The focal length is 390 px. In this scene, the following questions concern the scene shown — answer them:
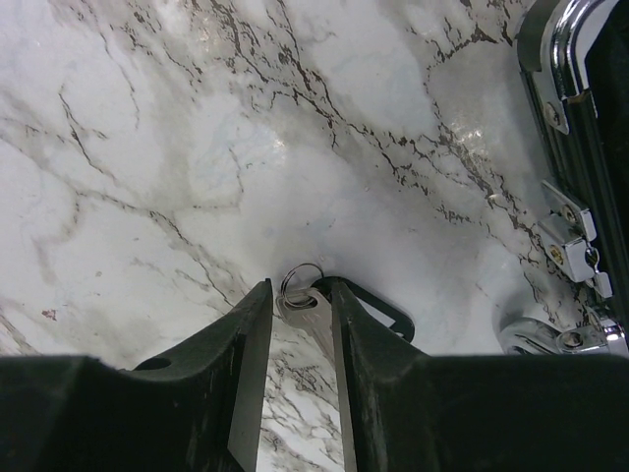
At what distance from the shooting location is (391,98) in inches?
4.61

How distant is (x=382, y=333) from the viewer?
93mm

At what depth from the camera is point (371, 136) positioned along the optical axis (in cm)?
12.4

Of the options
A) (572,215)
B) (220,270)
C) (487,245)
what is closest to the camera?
(572,215)

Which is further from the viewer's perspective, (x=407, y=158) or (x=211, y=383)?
(x=407, y=158)

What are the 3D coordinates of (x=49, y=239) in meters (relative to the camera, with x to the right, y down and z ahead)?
(-0.113, 0.001, 0.161)

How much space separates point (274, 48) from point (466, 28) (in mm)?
54

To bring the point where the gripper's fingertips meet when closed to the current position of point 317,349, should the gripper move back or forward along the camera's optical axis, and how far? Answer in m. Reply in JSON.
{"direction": "forward", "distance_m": 0.025}

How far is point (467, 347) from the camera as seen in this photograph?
0.163 m

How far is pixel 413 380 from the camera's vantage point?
3.8cm

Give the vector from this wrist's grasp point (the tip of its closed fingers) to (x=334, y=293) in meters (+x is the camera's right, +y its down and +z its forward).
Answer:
(0.012, -0.001, -0.018)

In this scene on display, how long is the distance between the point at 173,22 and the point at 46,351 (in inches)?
7.09

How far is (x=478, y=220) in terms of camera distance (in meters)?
0.133

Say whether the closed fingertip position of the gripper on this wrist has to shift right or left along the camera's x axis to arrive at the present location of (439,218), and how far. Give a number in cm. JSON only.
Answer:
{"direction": "right", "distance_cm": 4.9}

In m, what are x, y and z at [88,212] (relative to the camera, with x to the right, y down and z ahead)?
(-0.091, -0.010, 0.152)

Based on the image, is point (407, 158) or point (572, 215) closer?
point (572, 215)

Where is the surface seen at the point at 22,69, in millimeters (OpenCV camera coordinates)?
(-98, -56, 126)

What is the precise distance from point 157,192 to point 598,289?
0.144 meters

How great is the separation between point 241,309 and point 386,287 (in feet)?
0.210

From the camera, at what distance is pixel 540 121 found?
99mm

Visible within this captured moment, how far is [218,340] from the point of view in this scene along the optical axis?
88 mm

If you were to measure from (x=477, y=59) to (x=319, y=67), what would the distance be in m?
0.045

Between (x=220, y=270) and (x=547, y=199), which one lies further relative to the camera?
(x=220, y=270)

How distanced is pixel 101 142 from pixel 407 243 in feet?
0.379

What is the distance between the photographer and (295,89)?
0.391 ft

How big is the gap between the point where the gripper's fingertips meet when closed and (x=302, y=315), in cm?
2.0

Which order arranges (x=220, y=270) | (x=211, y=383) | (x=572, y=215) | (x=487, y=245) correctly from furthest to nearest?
(x=220, y=270) → (x=487, y=245) → (x=572, y=215) → (x=211, y=383)
